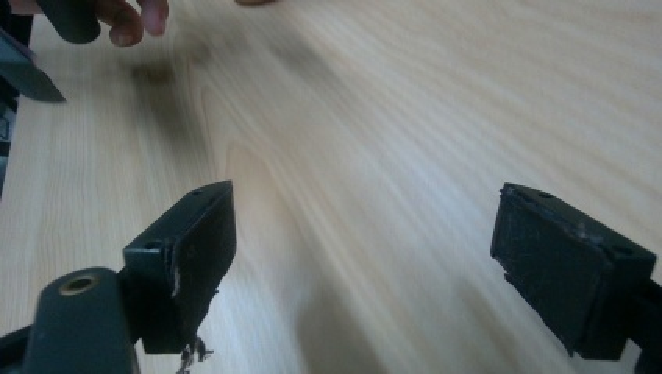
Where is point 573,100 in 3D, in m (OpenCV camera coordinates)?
(0.112, -0.040, 0.155)

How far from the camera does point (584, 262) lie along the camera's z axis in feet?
0.21

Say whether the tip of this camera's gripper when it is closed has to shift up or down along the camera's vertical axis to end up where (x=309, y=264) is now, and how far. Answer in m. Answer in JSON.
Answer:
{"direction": "down", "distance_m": 0.023}

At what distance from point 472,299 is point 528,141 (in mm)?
77

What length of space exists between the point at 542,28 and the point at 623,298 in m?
0.18

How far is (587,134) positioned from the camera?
0.14 meters

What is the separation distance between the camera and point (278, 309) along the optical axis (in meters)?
0.12

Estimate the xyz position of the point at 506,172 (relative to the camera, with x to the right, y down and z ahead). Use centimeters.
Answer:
(7.3, -0.6, 13.9)

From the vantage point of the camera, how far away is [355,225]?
0.449ft

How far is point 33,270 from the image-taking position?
150 millimetres

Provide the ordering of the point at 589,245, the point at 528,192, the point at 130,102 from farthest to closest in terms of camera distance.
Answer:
1. the point at 130,102
2. the point at 528,192
3. the point at 589,245

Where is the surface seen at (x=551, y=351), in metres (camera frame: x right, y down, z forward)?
(0.066, 0.049, 0.100)

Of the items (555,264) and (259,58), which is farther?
(259,58)

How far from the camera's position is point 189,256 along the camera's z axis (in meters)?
0.07

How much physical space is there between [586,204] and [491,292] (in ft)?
0.17

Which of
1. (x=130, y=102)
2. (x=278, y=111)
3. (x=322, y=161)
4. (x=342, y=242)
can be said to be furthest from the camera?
(x=130, y=102)

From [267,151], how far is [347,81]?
63 mm

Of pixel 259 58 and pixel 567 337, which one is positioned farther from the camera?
pixel 259 58

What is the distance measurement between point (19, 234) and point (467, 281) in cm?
20.4

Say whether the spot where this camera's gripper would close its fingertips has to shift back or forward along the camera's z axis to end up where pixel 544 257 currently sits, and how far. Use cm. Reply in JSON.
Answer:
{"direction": "back", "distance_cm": 3.7}

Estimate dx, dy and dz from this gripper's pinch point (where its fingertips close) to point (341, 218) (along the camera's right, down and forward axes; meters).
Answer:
(-0.004, 0.007, 0.027)

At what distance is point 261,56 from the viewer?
0.728 ft

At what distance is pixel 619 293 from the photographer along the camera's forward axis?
0.06 metres

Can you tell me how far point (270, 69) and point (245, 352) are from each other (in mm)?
163

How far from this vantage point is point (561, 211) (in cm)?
7.5

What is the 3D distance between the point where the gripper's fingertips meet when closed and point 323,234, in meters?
0.03

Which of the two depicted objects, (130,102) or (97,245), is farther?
(130,102)
